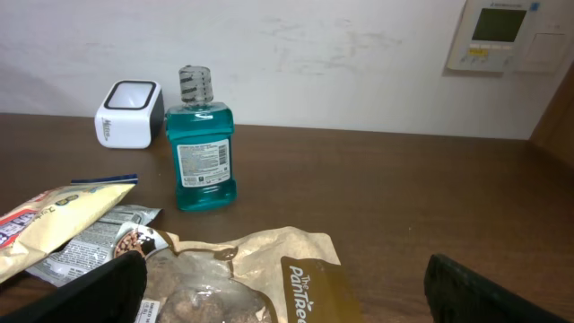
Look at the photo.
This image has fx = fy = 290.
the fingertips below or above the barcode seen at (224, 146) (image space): below
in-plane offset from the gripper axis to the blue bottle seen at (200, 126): 3.7 inches to the left, 1.1 inches down
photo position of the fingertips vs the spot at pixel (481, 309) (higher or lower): higher
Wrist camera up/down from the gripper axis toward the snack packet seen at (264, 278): down
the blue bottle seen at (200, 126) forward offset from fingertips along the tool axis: 9.1 inches
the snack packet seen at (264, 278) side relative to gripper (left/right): left
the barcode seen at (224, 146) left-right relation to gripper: left
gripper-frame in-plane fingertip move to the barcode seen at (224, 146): 2.8 inches to the left, 2.2 inches down
